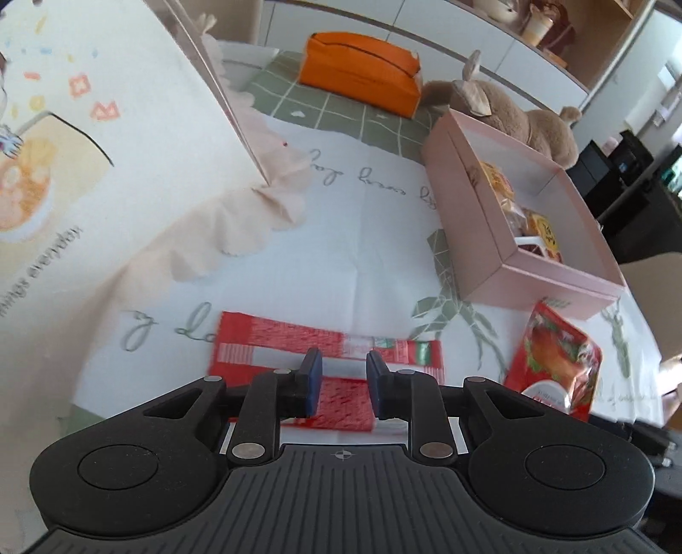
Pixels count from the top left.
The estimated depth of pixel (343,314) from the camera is twenty centimetres.
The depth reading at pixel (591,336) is twenty-seven centimetres.
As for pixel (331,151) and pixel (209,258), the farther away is pixel (331,151).
